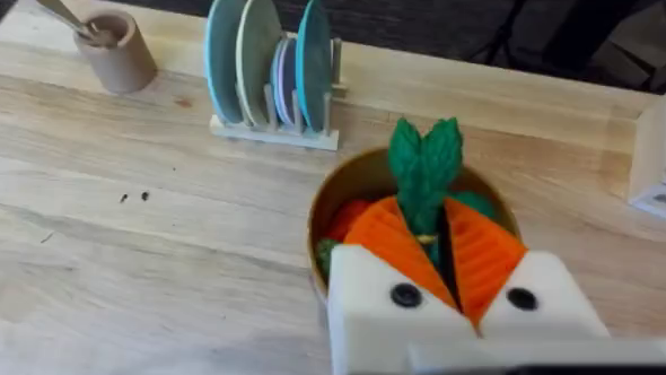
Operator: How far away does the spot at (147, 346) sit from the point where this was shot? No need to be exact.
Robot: Depth: 32 cm.
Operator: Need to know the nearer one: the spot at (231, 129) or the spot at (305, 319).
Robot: The spot at (305, 319) is nearer the lens.
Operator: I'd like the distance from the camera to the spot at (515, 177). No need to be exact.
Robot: 40 cm or so.
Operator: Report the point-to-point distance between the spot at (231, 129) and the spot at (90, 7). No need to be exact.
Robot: Roughly 26 cm in a straight line.
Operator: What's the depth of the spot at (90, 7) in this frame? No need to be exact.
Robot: Somewhere near 49 cm.
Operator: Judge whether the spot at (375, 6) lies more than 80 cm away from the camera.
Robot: yes
